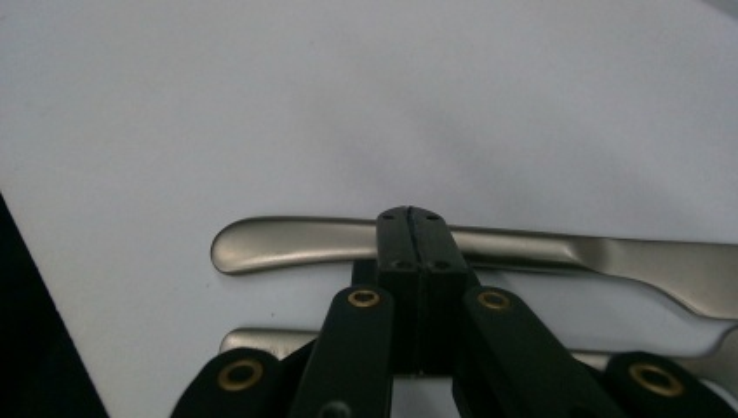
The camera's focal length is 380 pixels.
Prompt: camera to the spot at pixel x=717, y=28 longer than camera to the knife near x=559, y=249? (Y/N)
Response: Y

Prompt: camera to the spot at pixel x=528, y=185 longer than camera to the spot at pixel x=141, y=94? (Y/N)
Response: N

Prompt: Give me the depth of the spot at pixel x=91, y=209. (Unit: centimetres) Use a full sentence.
Response: In this image, the depth of the spot at pixel x=91, y=209 is roughly 13.5 cm.

Prompt: The spot at pixel x=314, y=202 — depth? (Unit: centimetres) Use a full sentence.
Response: The spot at pixel x=314, y=202 is at a depth of 12.4 cm.

Prompt: Work out how far the spot at pixel x=80, y=298 is from the camera's viewpoint. (Unit: centimetres) Use a full sentence.
Response: Relative to the camera, the spot at pixel x=80, y=298 sits at a depth of 12.4 cm.

